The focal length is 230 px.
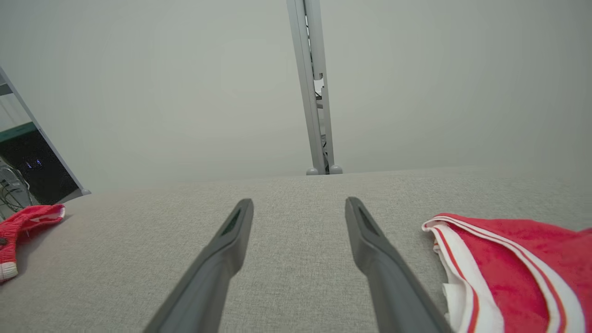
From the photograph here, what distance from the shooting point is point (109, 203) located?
458 mm

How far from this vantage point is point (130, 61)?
0.621 meters

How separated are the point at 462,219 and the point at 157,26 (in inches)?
29.90

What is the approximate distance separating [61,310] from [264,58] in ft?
1.935

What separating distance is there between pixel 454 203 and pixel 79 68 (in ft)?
3.271

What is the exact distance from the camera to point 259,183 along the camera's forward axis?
418mm

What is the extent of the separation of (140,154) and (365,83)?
2.512ft

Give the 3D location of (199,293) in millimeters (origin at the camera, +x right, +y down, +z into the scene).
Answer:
(-26, 29, 61)

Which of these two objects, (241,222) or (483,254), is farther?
(483,254)

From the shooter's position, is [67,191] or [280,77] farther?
[67,191]

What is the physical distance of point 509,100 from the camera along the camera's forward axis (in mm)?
521

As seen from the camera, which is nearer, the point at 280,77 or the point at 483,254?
the point at 483,254

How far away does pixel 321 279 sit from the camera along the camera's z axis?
0.208 metres

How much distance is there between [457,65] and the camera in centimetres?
50.8

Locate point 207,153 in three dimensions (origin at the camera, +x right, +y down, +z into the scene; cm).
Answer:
(-28.7, -10.3, 73.9)

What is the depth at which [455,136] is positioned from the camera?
0.590m

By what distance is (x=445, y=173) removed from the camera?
1.162 feet
